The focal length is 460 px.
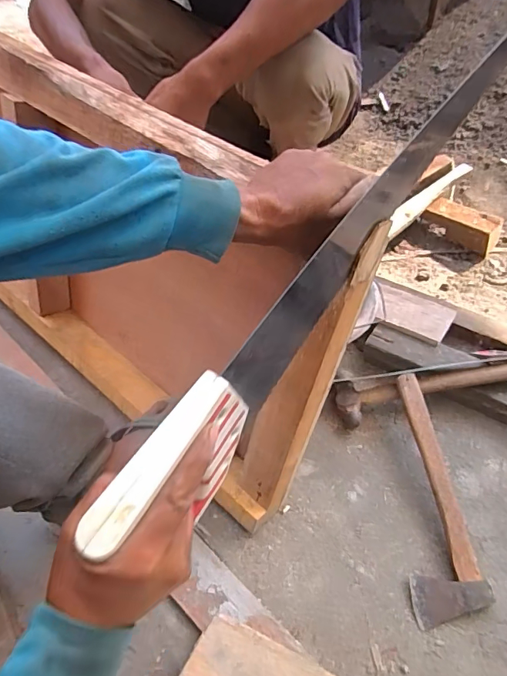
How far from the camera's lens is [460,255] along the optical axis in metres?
1.01

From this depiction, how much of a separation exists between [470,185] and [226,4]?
2.178ft

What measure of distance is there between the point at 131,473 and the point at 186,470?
3.2 centimetres

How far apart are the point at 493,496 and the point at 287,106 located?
0.69 meters

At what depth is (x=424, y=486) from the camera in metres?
0.66

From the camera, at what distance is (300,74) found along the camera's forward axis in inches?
28.47

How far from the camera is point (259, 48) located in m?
0.66

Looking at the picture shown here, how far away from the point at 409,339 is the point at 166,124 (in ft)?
1.67

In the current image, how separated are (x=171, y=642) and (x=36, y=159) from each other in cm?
52.3

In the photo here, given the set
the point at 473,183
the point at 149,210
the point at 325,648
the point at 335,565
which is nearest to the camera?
the point at 149,210

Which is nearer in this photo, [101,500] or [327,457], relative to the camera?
[101,500]

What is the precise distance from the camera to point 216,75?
0.66 meters

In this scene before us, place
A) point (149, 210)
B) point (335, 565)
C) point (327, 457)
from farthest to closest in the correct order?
point (327, 457)
point (335, 565)
point (149, 210)

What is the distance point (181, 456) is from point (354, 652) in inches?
16.26

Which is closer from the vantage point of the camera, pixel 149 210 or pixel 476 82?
pixel 149 210

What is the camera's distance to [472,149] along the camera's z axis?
113.6 centimetres

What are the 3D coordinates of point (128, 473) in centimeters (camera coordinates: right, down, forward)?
(-7.5, 8.2, 27.4)

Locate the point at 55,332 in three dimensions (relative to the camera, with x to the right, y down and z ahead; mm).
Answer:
(-339, -7, 808)

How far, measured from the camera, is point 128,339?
0.76m

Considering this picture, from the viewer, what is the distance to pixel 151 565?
25.7 centimetres

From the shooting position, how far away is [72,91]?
22.60 inches

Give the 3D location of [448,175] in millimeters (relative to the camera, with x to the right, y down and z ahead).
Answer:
(433, -359, 1024)

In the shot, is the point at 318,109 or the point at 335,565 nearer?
the point at 335,565
